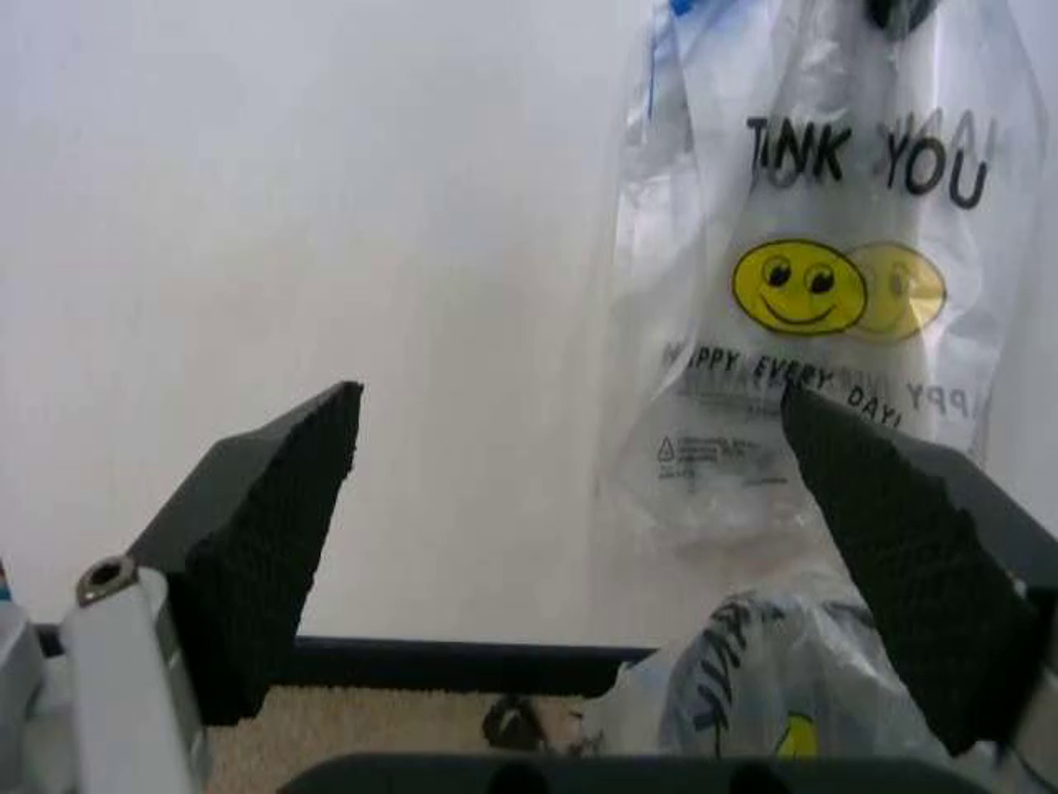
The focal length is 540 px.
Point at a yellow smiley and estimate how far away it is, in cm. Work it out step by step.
Position in the image: (795, 285)
Opposite edges: (733, 287), (865, 287)
Apparent size = 865 - 733 = 132 px
Actual size: about 10.3 cm
Depth = focal length * actual size / apparent size = 540 * 10.3 / 132 = 42.1 cm
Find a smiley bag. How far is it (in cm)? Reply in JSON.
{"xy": [868, 136], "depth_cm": 40.8}
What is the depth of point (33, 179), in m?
0.439
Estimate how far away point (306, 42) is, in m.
0.415
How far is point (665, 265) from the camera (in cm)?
43.8
